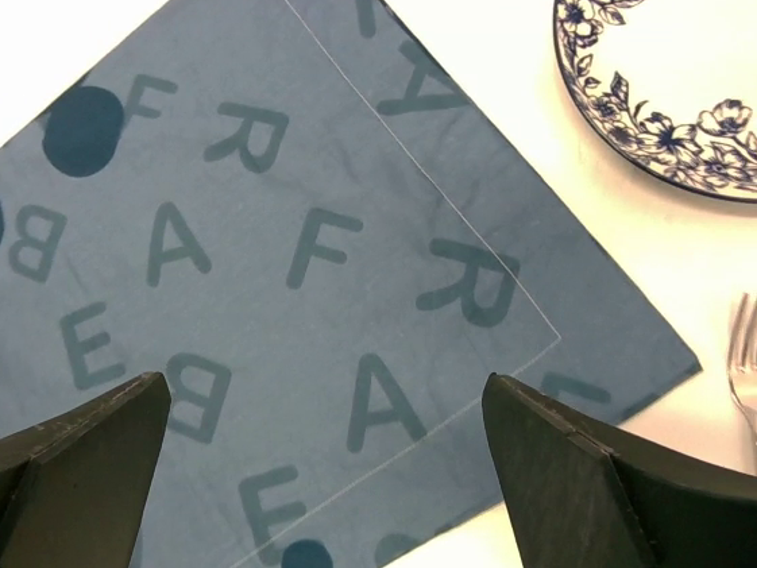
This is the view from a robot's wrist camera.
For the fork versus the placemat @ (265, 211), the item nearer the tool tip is the placemat.
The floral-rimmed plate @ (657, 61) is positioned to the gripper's right.
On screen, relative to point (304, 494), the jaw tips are higher.
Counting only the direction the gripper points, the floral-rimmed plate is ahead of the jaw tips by 22.3 centimeters.
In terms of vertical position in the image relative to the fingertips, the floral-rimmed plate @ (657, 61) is further up.
